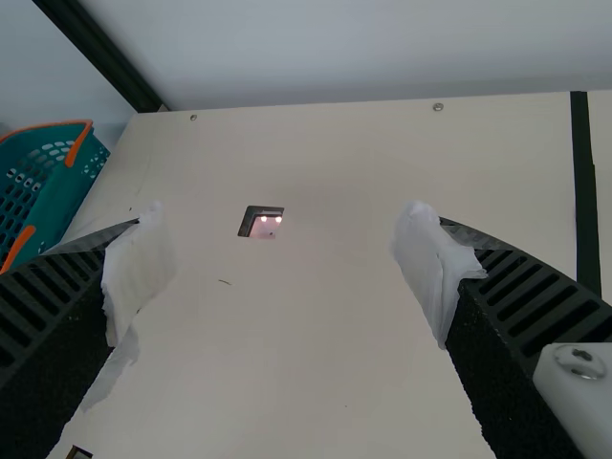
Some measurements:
[request] Depth comparison between the cream table near (287, 373) and the spot at pixel (151, 277): which is farther?
[reply] cream table near (287, 373)
[request] Where along the depth axis is the spot at pixel (9, 356), counting from the camera in cm? Leave out the unit.
[reply] 6.0
[request] I'd like the distance from the camera to the spot at pixel (428, 58). Use cm. Leave out the unit.
[reply] 54.5
[request] the spot at pixel (349, 266) or the spot at pixel (118, 113) nearer to camera
[reply] spot at pixel (349, 266)
[request] For this image, determine the depth of the spot at pixel (246, 173). Use cm. Leave out the unit.
[reply] 59.8
[request] Is the spot at pixel (329, 101) in excess of 39 centimeters from the lens?
[reply] Yes.
[request] Taking depth into account, what's the distance between the spot at pixel (151, 277) and the cream table near (287, 373) in cm? Leave out the unit.
[reply] 37.2
